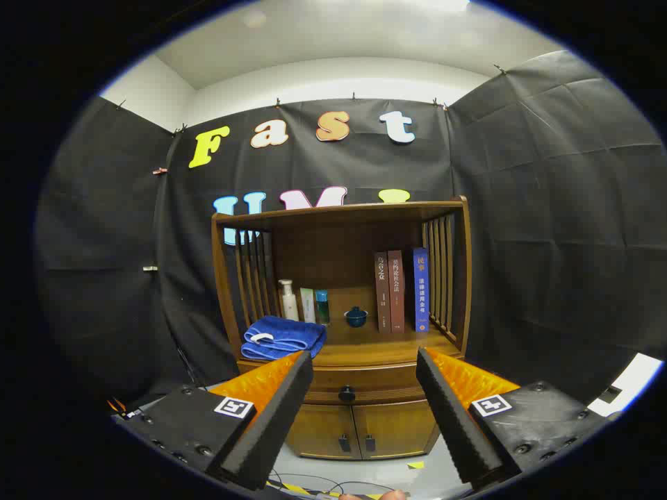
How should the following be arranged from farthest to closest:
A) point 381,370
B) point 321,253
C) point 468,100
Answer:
point 468,100 → point 321,253 → point 381,370

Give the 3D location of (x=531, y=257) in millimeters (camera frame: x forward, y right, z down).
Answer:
(678, 809, 28)

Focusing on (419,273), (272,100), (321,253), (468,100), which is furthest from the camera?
(272,100)

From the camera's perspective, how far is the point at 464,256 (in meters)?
0.422

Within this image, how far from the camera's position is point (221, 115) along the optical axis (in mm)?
1353

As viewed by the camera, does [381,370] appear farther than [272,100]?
No

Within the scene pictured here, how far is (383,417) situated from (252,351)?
0.369 metres

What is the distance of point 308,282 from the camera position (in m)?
0.811

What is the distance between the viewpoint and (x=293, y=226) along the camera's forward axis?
68.1cm

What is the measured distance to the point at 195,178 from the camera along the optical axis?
1.250 m

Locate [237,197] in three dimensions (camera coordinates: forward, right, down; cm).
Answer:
(125.1, -58.0, -35.9)

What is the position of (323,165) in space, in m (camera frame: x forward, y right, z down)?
(1.308, -0.075, -0.591)

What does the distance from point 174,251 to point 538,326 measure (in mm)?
1964

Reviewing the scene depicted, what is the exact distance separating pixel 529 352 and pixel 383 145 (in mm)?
1577

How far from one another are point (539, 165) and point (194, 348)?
7.184 feet

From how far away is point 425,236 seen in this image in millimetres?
734

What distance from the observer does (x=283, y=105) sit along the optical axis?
138.0 centimetres

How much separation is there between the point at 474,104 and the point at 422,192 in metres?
0.867

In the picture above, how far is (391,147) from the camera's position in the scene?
1328 millimetres

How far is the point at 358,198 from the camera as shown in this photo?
1.281m

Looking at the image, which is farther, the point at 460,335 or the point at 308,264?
the point at 308,264

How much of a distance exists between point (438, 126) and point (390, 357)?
5.769 feet

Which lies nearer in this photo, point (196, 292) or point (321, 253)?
point (321, 253)
